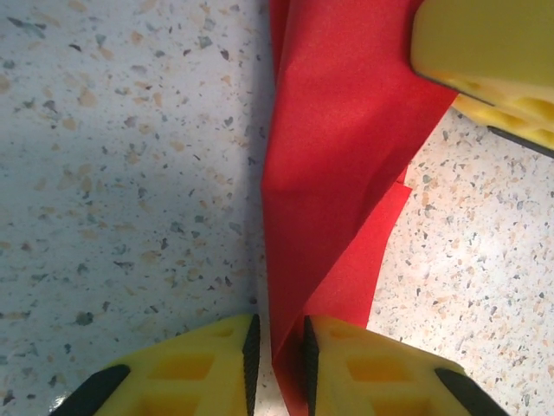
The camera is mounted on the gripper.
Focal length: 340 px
**The red paper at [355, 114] is the target. How far do I shift sideways and vertically to align?**
0.7 inches right; 2.2 inches up

**Tell me the distance from the viewpoint to the red paper.**
3.3 inches

